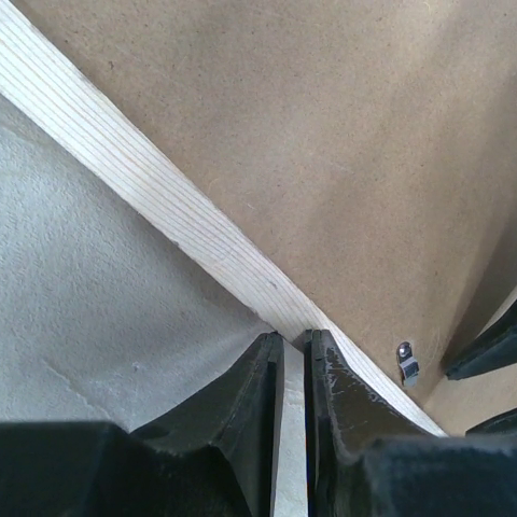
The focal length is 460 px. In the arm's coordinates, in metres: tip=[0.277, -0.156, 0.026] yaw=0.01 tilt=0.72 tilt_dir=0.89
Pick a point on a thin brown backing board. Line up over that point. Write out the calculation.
Thin brown backing board: at (397, 131)
Spot straight below the gripper: (275, 322)
Offset right in the image ~ 0.047 m
Offset up in the image ~ 0.064 m
Image right, in the arm's axes = (cos(yaw), sin(yaw)) = (cos(0.01), sin(0.01)) = (1.000, 0.010)
Image up, in the arm's axes = (-sin(yaw), cos(yaw)) = (-0.010, 1.000)
Move = offset right * image right + offset up * image up = 0.047 * (1.000, 0.010) + 0.064 * (-0.010, 1.000) = (0.046, 0.064) m
Target = tip + move = (0.277, -0.156) + (0.046, 0.064) = (0.323, -0.092) m
Distance to move = sqrt(0.046**2 + 0.064**2) = 0.079 m
Already lined up (within 0.02 m)? 0.079 >= 0.02, so no
